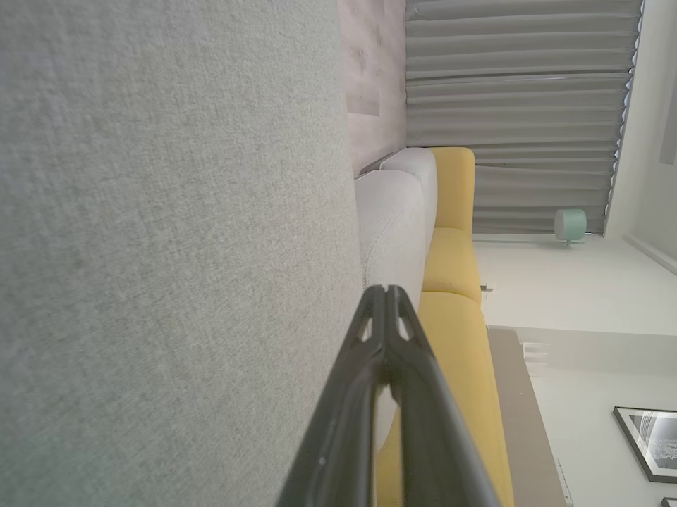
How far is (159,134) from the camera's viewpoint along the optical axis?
137 millimetres

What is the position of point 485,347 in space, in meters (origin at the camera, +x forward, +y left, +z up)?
(1.327, -0.594, -0.383)

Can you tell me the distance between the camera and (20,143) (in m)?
0.099

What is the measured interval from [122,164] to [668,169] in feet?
12.780

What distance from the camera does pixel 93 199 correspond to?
116 millimetres

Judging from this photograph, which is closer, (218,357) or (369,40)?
(218,357)

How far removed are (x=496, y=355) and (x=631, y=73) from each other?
9.608ft

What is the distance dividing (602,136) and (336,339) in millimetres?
3813

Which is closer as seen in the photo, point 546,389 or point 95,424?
point 95,424

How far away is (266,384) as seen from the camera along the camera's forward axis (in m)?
0.203

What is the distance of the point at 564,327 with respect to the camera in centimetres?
183.1

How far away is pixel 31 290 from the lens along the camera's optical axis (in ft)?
0.334

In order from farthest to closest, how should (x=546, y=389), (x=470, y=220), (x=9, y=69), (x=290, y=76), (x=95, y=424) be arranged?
(x=470, y=220)
(x=546, y=389)
(x=290, y=76)
(x=95, y=424)
(x=9, y=69)

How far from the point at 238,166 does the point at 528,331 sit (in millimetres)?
2112

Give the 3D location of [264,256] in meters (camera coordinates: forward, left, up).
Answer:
(0.201, 0.041, -0.002)

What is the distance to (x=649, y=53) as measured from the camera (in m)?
2.589

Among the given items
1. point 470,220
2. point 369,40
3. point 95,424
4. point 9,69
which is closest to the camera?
point 9,69

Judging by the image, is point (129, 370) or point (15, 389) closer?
point (15, 389)

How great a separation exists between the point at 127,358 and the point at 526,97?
3.760m

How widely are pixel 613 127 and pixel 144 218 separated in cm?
398.1

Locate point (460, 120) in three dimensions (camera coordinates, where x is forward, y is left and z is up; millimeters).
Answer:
(3320, -1188, 1303)

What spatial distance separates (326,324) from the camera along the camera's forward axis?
0.286 metres

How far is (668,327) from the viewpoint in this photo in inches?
67.67
